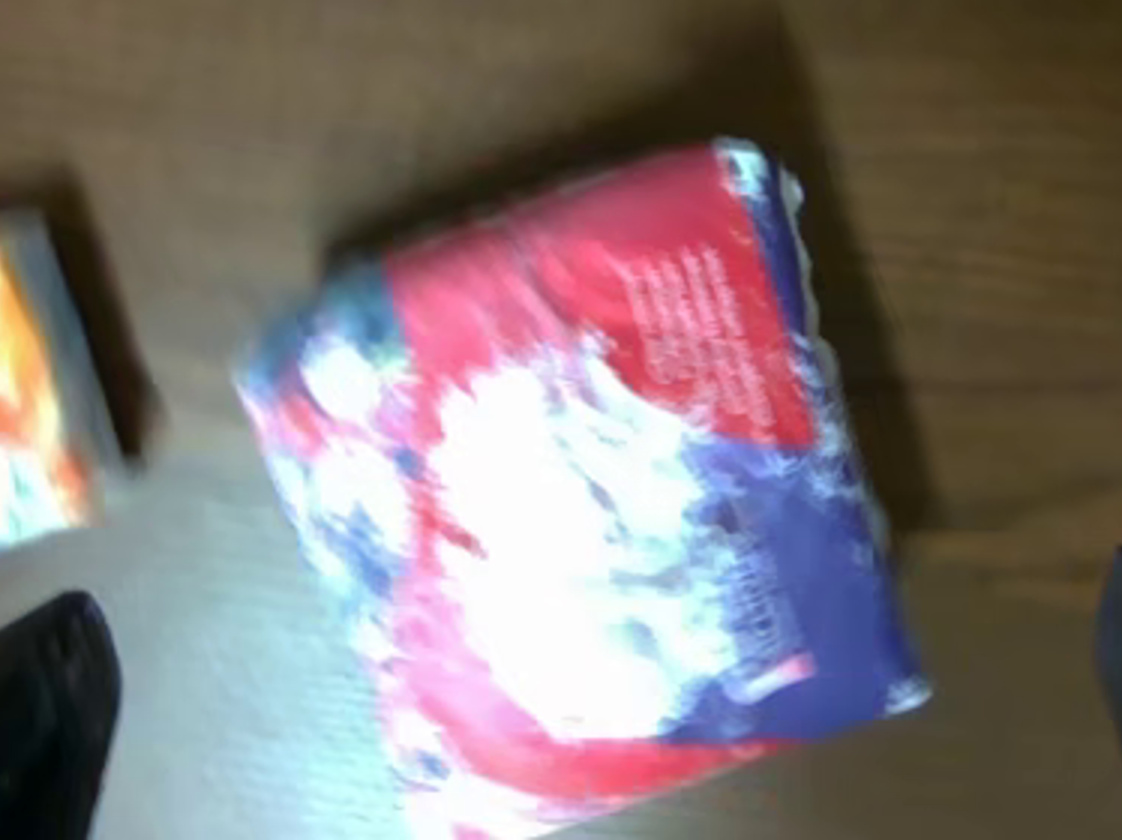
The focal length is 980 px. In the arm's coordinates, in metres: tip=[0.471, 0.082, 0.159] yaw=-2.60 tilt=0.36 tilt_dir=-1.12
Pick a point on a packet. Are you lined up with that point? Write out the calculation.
Packet: at (541, 394)
Where the gripper would land: (561, 429)
Offset right in the image ~ -0.004 m
Offset up in the image ~ 0.007 m
Image right, in the arm's axes = (cos(yaw), sin(yaw)) = (cos(-2.60), sin(-2.60)) = (-0.857, -0.516)
Image up, in the arm's axes = (-sin(yaw), cos(yaw)) = (0.516, -0.857)
Move = offset right * image right + offset up * image up = -0.004 * (-0.857, -0.516) + 0.007 * (0.516, -0.857) = (0.007, -0.004) m
Goal = tip + move = (0.471, 0.082) + (0.007, -0.004) = (0.478, 0.078) m
Distance to move = sqrt(0.007**2 + (-0.004)**2) = 0.008 m
Lined up (within 0.02 m)? 0.008 < 0.02, so yes
